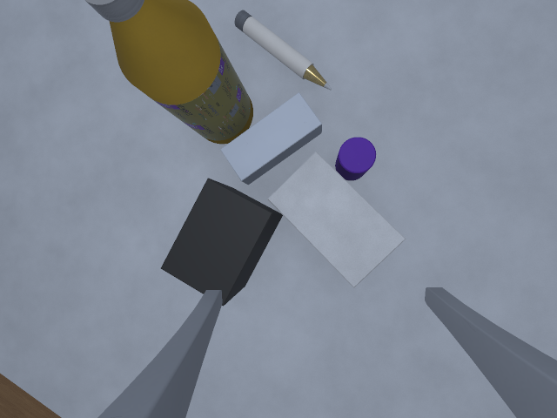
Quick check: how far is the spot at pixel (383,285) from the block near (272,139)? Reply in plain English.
It comes to 7.3 inches.
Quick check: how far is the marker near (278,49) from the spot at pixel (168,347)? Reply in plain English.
It comes to 12.6 inches.
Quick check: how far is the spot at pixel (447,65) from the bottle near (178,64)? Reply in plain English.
It comes to 10.7 inches.
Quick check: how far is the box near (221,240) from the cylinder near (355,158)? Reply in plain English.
It comes to 5.4 inches.
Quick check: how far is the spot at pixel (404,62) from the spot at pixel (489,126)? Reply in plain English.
It comes to 4.3 inches.
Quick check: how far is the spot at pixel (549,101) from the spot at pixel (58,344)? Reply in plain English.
It comes to 23.3 inches.
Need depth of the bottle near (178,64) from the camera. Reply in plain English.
7.6 inches, roughly.
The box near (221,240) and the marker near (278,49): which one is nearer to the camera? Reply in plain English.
Should be the box.
